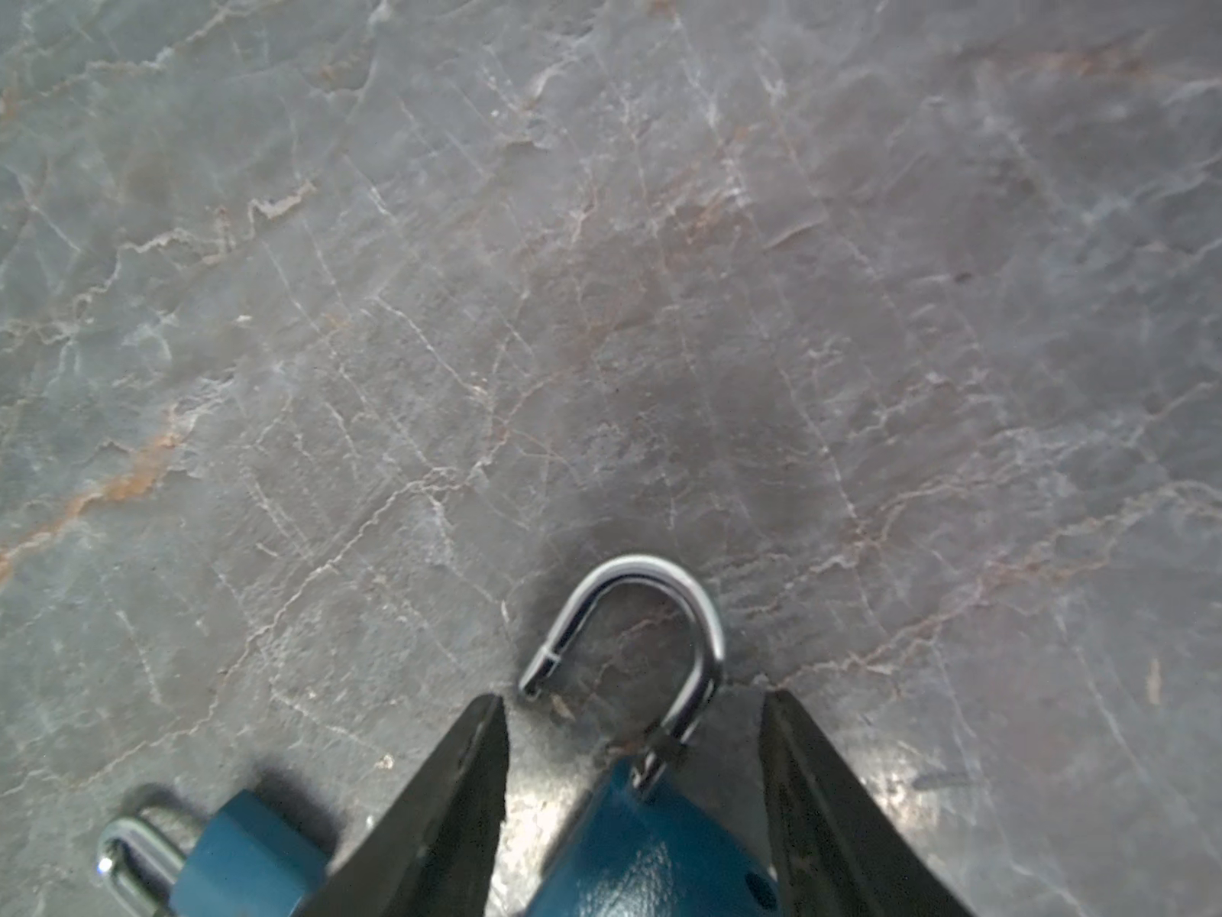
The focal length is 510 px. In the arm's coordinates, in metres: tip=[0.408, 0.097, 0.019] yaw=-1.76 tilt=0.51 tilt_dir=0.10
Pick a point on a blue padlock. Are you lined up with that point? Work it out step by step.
Blue padlock: pixel (649, 857)
Where the gripper would land: (634, 712)
Offset right in the picture: about 0.004 m
Offset up in the picture: about -0.017 m
Picture right, in the arm's axes = (cos(yaw), sin(yaw)) = (cos(-1.76), sin(-1.76)) = (-0.188, -0.982)
Picture up, in the arm's axes = (-sin(yaw), cos(yaw)) = (0.982, -0.188)
Move = offset right * picture right + offset up * picture up = 0.004 * (-0.188, -0.982) + (-0.017) * (0.982, -0.188) = (-0.017, -0.001) m
Goal = tip + move = (0.408, 0.097) + (-0.017, -0.001) = (0.391, 0.096) m
Length of the move = sqrt((-0.017)^2 + (-0.001)^2) = 0.017 m
Lined up (within 0.02 m)? 0.017 < 0.02, so yes
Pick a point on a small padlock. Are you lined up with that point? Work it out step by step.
Small padlock: pixel (252, 870)
Where the gripper would land: (634, 712)
Offset right in the picture: about -0.077 m
Offset up in the picture: about -0.030 m
Picture right, in the arm's axes = (cos(yaw), sin(yaw)) = (cos(-1.76), sin(-1.76)) = (-0.188, -0.982)
Picture up, in the arm's axes = (-sin(yaw), cos(yaw)) = (0.982, -0.188)
Move = offset right * picture right + offset up * picture up = -0.077 * (-0.188, -0.982) + (-0.030) * (0.982, -0.188) = (-0.015, 0.081) m
Goal = tip + move = (0.408, 0.097) + (-0.015, 0.081) = (0.393, 0.178) m
Length of the move = sqrt((-0.015)^2 + 0.081^2) = 0.082 m
Lined up (within 0.02 m)? 0.082 >= 0.02, so no
